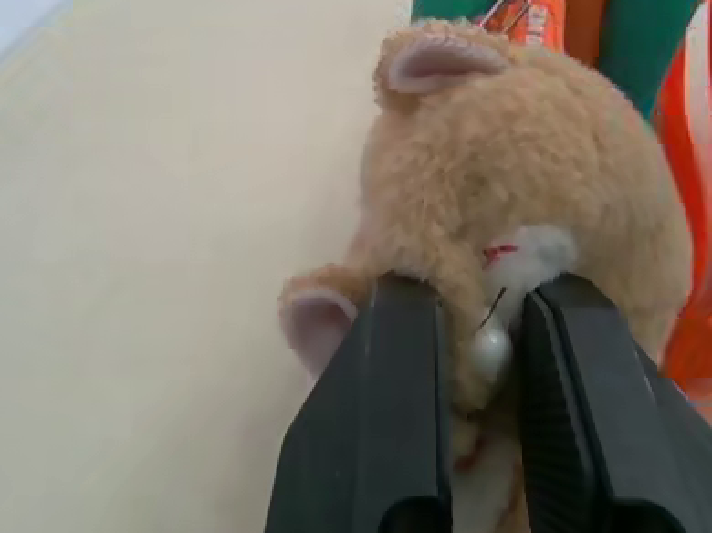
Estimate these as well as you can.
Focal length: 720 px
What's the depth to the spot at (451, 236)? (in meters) ~0.088 meters
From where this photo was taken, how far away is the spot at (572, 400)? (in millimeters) ~66 millimeters
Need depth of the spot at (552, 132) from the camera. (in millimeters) ~90 millimeters
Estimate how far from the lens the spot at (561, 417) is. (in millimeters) ~67 millimeters
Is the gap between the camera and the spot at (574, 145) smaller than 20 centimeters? yes
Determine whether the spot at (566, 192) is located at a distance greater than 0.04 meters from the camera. yes
